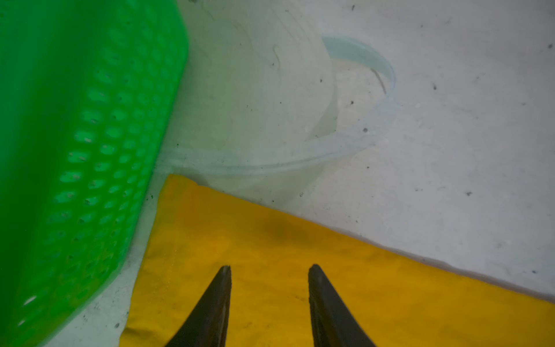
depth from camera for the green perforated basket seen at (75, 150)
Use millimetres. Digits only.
72

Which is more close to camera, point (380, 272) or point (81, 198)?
point (81, 198)

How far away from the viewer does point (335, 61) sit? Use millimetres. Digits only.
133

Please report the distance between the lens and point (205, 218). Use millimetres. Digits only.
135

